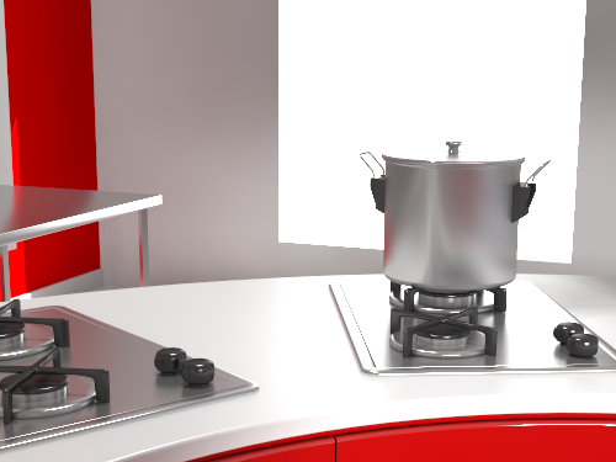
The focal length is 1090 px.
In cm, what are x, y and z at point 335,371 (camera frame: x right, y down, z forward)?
(3, 15, 116)

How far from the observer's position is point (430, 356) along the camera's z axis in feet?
3.92

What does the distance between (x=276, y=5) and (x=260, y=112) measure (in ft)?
1.64

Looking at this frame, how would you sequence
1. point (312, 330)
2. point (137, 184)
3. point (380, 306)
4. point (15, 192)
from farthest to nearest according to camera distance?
point (137, 184) → point (15, 192) → point (380, 306) → point (312, 330)

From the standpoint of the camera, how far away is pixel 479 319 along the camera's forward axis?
4.49 ft

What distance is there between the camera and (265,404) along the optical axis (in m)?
1.05

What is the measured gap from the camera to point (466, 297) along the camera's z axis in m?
1.44

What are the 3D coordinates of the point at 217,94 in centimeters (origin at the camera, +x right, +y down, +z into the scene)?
(-43, -65, 530)

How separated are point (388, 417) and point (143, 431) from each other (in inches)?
9.4

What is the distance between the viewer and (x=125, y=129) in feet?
18.1

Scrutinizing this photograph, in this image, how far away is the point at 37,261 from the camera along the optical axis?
204 inches

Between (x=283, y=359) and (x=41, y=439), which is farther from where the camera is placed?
(x=283, y=359)

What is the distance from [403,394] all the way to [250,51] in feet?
14.0

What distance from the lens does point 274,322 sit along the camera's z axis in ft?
4.51

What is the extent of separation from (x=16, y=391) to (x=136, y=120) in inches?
179

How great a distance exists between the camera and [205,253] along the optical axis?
5.46 m

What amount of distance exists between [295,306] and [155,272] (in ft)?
13.7

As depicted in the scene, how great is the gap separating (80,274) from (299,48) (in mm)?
1566

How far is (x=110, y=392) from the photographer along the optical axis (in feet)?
3.52

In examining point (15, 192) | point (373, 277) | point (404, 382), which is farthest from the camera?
point (15, 192)

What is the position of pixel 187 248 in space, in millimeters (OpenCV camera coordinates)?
(-598, 88, 5487)

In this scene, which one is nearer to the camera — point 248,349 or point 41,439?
point 41,439

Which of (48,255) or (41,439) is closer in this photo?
(41,439)
